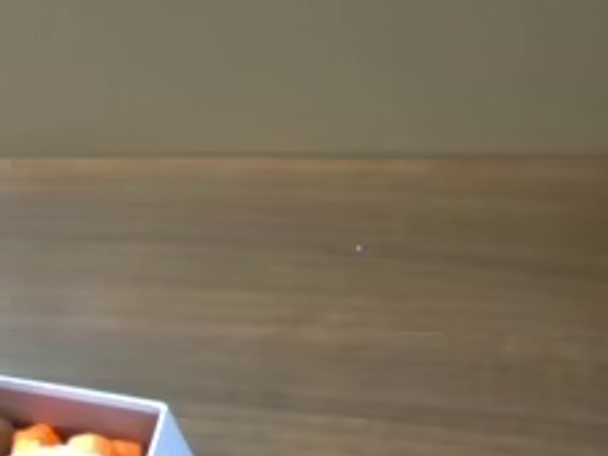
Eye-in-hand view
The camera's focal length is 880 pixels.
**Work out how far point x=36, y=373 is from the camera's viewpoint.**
roughly 64.6 cm

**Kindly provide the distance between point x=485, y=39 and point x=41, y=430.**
roughly 39.7 cm

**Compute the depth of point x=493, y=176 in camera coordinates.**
roughly 70.6 cm

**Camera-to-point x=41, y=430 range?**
roughly 56.4 cm

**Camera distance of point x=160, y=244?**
roughly 70.6 cm

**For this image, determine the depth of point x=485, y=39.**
roughly 61.8 cm

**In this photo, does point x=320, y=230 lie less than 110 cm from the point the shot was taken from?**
yes

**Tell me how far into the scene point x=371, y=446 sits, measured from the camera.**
roughly 58.2 cm

